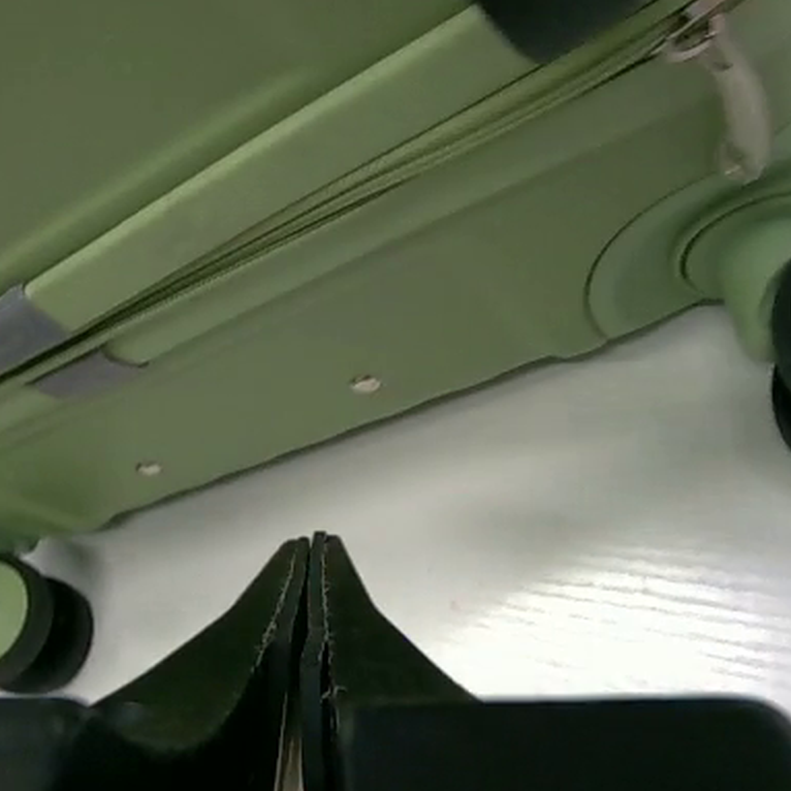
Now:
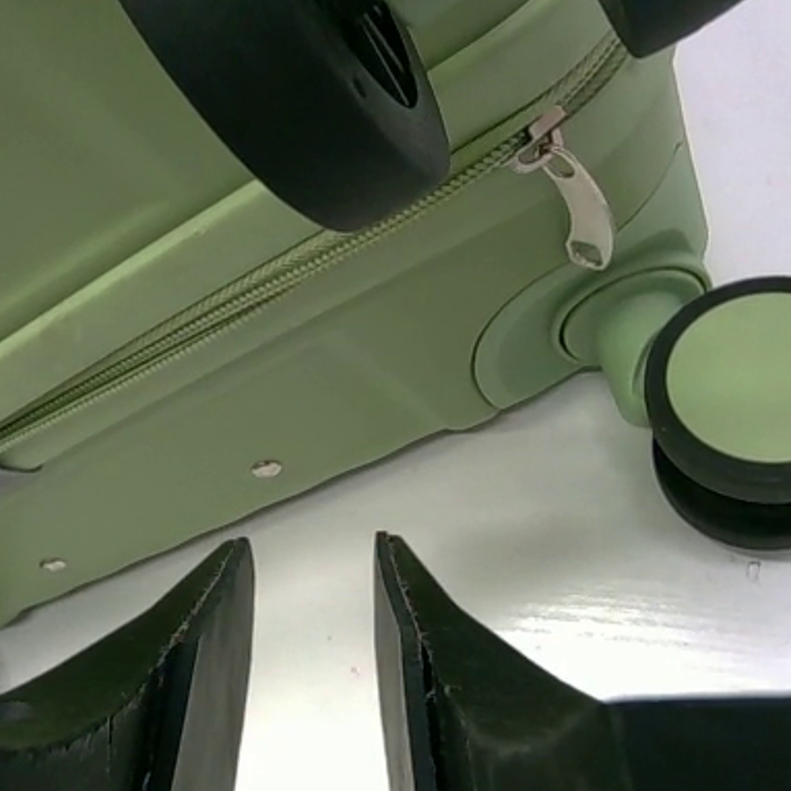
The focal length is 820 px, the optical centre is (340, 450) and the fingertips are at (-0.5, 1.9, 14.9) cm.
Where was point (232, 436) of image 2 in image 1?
[335, 346]
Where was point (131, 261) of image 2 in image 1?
[263, 137]
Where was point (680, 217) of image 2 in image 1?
out of view
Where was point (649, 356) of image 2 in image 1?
[778, 284]
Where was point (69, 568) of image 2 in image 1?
[163, 474]
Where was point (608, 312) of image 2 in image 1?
[736, 239]
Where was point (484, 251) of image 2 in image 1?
[617, 159]
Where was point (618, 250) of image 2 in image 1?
[769, 161]
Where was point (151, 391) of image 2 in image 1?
[262, 288]
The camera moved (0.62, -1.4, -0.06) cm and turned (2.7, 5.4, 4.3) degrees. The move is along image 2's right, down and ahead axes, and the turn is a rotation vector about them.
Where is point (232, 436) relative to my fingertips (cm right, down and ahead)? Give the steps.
In image 1: (335, 346)
Lens distortion: small
With the camera's turn undone = (335, 346) rotated by (-2.7, -5.4, -4.3) degrees = (251, 388)
Parallax in y = 388 - 436 = -48 px
Pixels from centre = 388 - 450 = -62 px
Depth = (focal length · move down - pixels from centre · move ahead) / parallax = (820 · (-1.4) - (-62) · (-0.06)) / (-48) = (-1148 - 3.72) / (-48) = -1151.72 / (-48) = 24.0 cm
Right of the camera = (x - centre x) · depth / focal length = (232 - 340) · 24.0 / 820 = -3.2 cm
Down from the camera = (y - centre y) · depth / focal length = (436 - 450) · 24.0 / 820 = -0.4 cm
Offset = (right, down, depth) - fingertips = (-3.2, -0.4, 24.0) - (-0.5, 1.9, 14.9) = (-2.7, -2.3, 9.1) cm
Would the fingertips close on that exact spot? no
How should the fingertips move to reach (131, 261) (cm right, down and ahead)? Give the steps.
In image 1: (263, 137)
Lens distortion: small
With the camera's turn undone = (263, 137) rotated by (-2.7, -5.4, -4.3) degrees = (164, 186)
Parallax in y = 186 - 261 = -75 px
Pixels from centre = 186 - 450 = -264 px
Depth = (focal length · move down - pixels from centre · move ahead) / parallax = (820 · (-1.4) - (-264) · (-0.06)) / (-75) = (-1148 - 15.84) / (-75) = -1163.84 / (-75) = 15.5 cm
Right of the camera = (x - centre x) · depth / focal length = (131 - 340) · 15.5 / 820 = -4.0 cm
Down from the camera = (y - centre y) · depth / focal length = (261 - 450) · 15.5 / 820 = -3.6 cm
Offset = (right, down, depth) - fingertips = (-4.0, -3.6, 15.5) - (-0.5, 1.9, 14.9) = (-3.5, -5.5, 0.6) cm
Would the fingertips close on that exact spot? no
